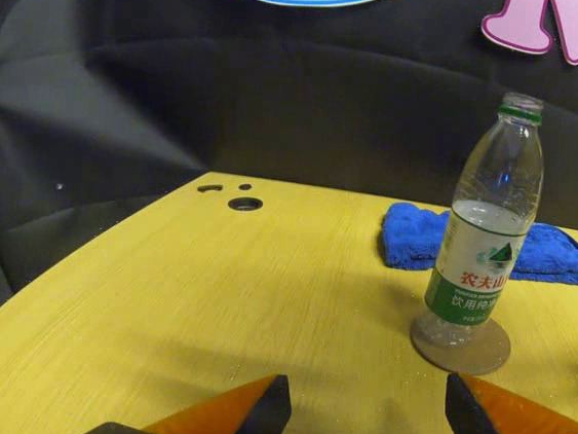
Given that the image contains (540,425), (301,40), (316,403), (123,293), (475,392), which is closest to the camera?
(540,425)

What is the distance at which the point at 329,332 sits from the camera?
24.9 cm

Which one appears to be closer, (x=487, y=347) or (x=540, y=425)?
(x=540, y=425)

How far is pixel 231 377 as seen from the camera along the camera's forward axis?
0.655 feet

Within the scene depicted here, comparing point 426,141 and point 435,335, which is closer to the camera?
point 435,335

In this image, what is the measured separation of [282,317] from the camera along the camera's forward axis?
0.265 meters

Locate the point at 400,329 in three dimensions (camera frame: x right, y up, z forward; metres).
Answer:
(0.092, -0.110, 0.253)

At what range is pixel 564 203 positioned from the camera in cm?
45.3

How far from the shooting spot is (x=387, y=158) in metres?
0.500

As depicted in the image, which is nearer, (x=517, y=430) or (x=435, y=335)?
(x=517, y=430)

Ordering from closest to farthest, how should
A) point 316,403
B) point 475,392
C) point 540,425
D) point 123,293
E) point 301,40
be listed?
point 540,425 < point 475,392 < point 316,403 < point 123,293 < point 301,40

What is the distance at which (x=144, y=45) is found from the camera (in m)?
0.475

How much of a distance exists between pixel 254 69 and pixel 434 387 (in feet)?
1.691

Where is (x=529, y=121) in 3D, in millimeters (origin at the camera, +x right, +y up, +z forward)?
(139, 68, 149)

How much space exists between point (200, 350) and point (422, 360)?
0.170m

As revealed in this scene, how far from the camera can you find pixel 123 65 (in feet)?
1.644

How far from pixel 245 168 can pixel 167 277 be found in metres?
0.314

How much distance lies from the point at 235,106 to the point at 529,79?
18.64 inches

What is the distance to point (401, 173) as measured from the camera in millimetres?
506

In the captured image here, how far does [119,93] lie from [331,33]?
400 mm

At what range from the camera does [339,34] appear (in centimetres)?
41.0

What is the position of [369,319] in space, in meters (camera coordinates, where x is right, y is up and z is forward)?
(0.067, -0.101, 0.266)

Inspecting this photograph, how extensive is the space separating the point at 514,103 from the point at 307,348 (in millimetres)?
242
